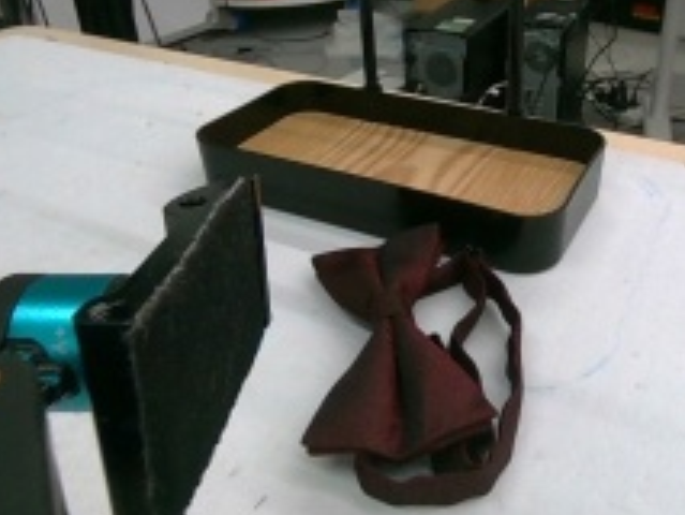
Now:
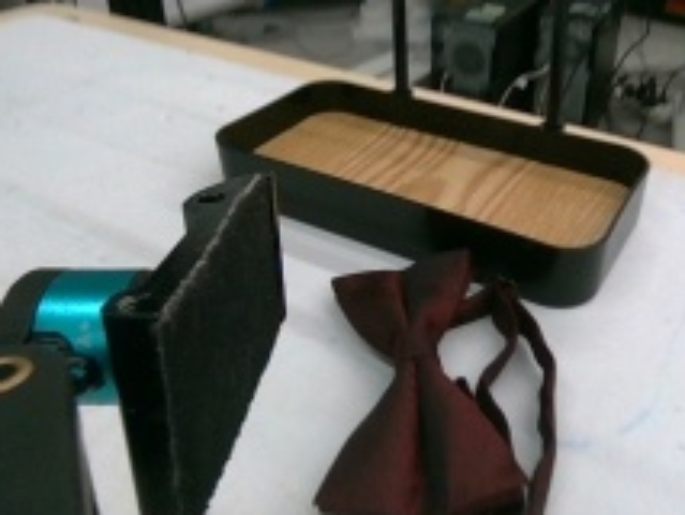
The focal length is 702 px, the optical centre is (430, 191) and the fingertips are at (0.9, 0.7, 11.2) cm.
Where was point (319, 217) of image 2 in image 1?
[299, 205]
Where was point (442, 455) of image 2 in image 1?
[418, 397]
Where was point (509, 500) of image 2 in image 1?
[480, 430]
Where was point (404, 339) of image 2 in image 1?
[380, 301]
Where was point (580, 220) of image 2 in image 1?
[543, 194]
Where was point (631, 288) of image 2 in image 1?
[592, 254]
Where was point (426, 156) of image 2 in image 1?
[397, 146]
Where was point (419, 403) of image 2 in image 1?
[396, 354]
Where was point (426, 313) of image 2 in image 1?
[400, 279]
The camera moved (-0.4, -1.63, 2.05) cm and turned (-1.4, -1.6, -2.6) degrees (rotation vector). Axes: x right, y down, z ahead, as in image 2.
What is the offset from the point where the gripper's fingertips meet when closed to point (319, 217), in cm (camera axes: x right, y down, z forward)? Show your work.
In image 1: (299, 205)
Lens distortion: small
Without the rotation = (299, 205) rotated by (1.4, 1.6, 2.6) degrees = (319, 182)
Shift in y = 182 - 217 = -35 px
Pixels from centre = 182 - 191 = -9 px
Depth = (focal length · move down - pixels from centre · move ahead) / shift = (702 · (-1.63) - (-9) · 2.05) / (-35) = (-1144.26 - (-18.45)) / (-35) = -1125.81 / (-35) = 32.2 cm
Right of the camera = (x - centre x) · depth / focal length = (319 - 430) · 32.2 / 702 = -5.1 cm
Down from the camera = (y - centre y) · depth / focal length = (217 - 191) · 32.2 / 702 = 1.2 cm
From the fingertips = (right, down, depth) - fingertips = (-5.1, 1.2, 32.2) - (0.9, 0.7, 11.2) = (-6.0, 0.5, 21.0) cm
Between the fingers? no
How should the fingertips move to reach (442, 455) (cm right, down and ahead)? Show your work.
In image 1: (418, 397)
Lens distortion: small
Without the rotation = (418, 397) rotated by (1.4, 1.6, 2.6) degrees = (429, 378)
Shift in y = 378 - 455 = -77 px
Pixels from centre = 378 - 191 = 187 px
Depth = (focal length · move down - pixels from centre · move ahead) / shift = (702 · (-1.63) - 187 · 2.05) / (-77) = (-1144.26 - 383.35) / (-77) = -1527.61 / (-77) = 19.8 cm
Right of the camera = (x - centre x) · depth / focal length = (442 - 430) · 19.8 / 702 = 0.3 cm
Down from the camera = (y - centre y) · depth / focal length = (455 - 191) · 19.8 / 702 = 7.4 cm
From the fingertips = (right, down, depth) - fingertips = (0.3, 7.4, 19.8) - (0.9, 0.7, 11.2) = (-0.6, 6.7, 8.6) cm
Between the fingers? no
